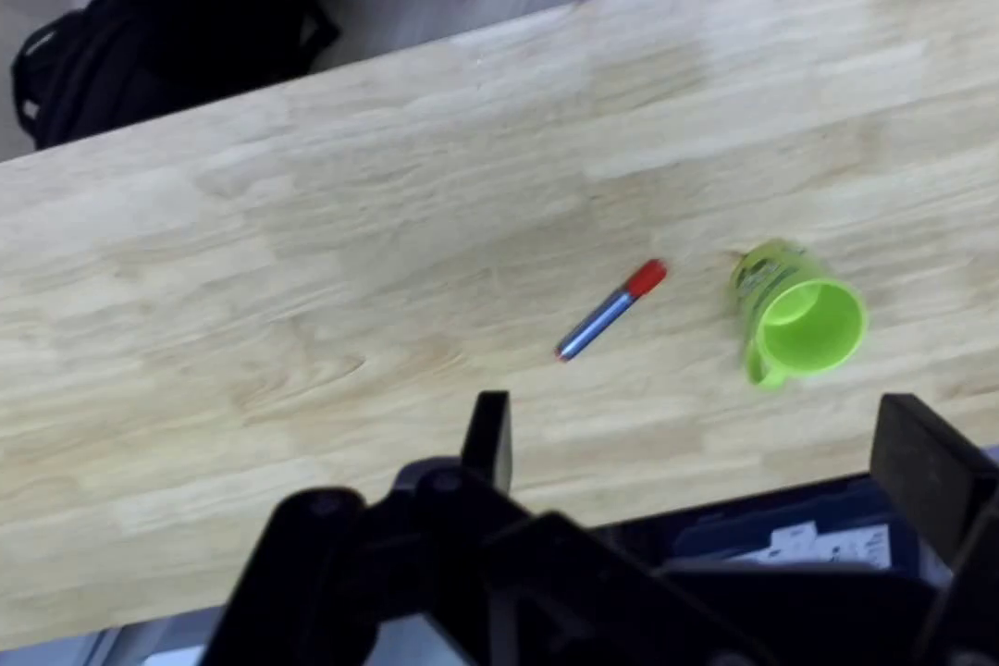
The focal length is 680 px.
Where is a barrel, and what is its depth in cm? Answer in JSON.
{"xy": [594, 326], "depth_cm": 62.0}
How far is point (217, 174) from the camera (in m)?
0.565
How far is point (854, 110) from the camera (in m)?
0.550
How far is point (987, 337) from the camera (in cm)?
65.0
